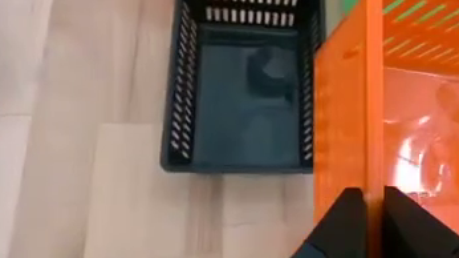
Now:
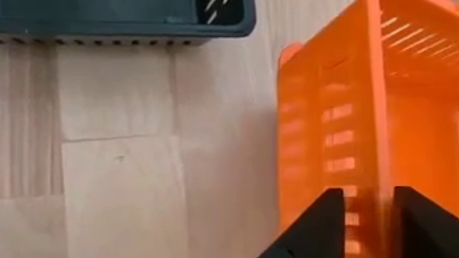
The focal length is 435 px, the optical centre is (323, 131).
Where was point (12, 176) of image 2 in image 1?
[198, 243]
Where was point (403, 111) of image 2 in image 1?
hidden
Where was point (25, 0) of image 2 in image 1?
[209, 147]
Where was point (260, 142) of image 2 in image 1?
hidden
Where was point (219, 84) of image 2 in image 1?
[309, 192]
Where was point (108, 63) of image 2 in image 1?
[248, 180]
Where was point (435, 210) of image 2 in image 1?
on the gripper
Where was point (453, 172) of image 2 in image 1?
out of view
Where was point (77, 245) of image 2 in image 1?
out of view
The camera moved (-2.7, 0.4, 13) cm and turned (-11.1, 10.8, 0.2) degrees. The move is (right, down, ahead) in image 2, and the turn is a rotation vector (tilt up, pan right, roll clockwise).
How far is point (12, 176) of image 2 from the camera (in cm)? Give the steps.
Same point in image 1: (198, 243)
Lens distortion: small
Without the rotation = (198, 243) rotated by (11.1, -10.8, -0.2) degrees = (109, 162)
Parallax in x = 109 − 12 = 97 px
Pixels from centre = 109 − 323 = -214 px
Depth = (focal length × move right − pixels from centre × move ahead) / parallax = (435 × (-2.7) − (-214) × 13) / 97 = (-1174.5 − (-2782)) / 97 = 1607.5 / 97 = 16.6 cm
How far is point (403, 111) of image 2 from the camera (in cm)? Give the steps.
Same point in image 1: hidden, so can't triangulate
Depth by eye ≈ 21.5 cm
